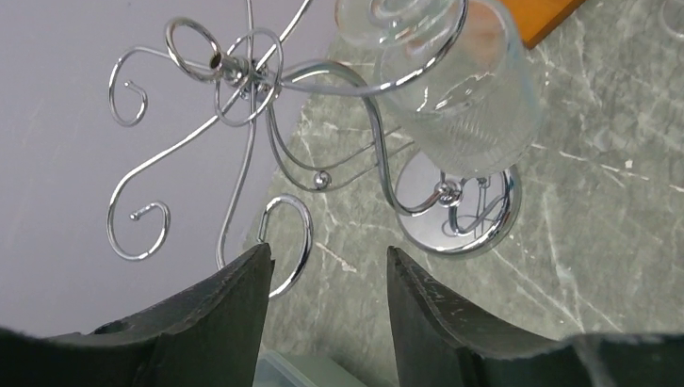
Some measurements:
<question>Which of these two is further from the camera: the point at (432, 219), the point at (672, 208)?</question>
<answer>the point at (432, 219)</answer>
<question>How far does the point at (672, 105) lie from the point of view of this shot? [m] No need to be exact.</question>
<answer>0.38 meters</answer>
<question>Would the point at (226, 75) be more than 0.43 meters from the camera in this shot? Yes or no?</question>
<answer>no</answer>
